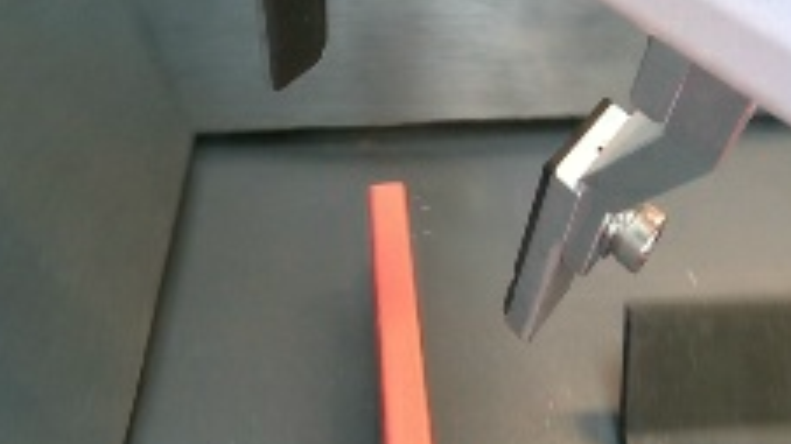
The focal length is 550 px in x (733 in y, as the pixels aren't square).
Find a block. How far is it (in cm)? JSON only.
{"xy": [407, 438], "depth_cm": 18.6}
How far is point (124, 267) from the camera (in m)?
0.250
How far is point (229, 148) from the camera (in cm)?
32.2
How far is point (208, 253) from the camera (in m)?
0.283
